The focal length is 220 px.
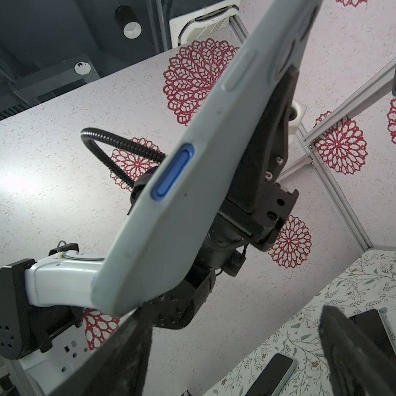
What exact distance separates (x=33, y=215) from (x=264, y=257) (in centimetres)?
71.3

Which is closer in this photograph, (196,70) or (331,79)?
(331,79)

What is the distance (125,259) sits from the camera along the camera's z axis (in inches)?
2.97

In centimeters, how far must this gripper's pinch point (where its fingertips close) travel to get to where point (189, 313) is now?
17.1

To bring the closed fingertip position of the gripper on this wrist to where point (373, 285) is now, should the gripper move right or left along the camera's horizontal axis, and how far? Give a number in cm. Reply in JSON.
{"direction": "right", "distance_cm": 44.6}

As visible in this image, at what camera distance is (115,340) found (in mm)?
77

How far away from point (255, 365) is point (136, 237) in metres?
0.654

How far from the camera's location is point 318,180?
770 mm

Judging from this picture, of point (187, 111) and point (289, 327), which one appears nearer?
point (289, 327)

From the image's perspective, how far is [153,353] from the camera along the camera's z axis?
699mm

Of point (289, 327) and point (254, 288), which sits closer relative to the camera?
point (289, 327)

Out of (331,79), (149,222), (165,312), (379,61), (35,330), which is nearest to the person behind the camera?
(149,222)

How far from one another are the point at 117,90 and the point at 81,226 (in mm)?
428

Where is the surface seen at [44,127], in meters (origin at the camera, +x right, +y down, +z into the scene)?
(-0.458, -0.203, 0.775)

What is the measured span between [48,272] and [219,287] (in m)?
0.507

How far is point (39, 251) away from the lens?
28.90 inches

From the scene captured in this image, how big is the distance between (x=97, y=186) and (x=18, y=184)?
0.690 feet

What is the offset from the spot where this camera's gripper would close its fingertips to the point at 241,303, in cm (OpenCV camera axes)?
(12.8, 27.4, 62.2)

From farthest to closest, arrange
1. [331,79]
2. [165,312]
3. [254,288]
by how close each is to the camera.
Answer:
[254,288]
[331,79]
[165,312]

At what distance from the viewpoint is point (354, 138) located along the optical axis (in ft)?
1.894

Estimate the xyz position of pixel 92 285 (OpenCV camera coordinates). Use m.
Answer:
(-0.032, 0.026, 0.078)

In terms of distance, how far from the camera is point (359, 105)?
1.701 ft

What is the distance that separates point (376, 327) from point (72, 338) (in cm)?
54.4

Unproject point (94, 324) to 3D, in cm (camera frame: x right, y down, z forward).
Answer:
(-28.5, 33.8, 70.6)

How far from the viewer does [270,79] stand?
8.5cm

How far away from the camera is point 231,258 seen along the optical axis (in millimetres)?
246

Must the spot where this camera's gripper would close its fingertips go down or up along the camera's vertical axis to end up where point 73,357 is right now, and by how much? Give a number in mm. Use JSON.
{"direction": "down", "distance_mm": 167}
